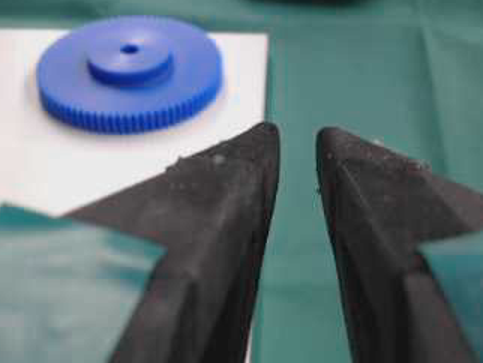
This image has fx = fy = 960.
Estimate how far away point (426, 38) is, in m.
0.720
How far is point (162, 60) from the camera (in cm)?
62.5
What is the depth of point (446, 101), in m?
0.650
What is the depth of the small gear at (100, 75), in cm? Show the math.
True size ≈ 12.2 cm
Edges: (36, 75), (221, 75)
Size in pixels = 221 - 36 = 185 px
Depth = focal length · true size / size in pixels = 960 · 12.2 / 185 = 63.3 cm
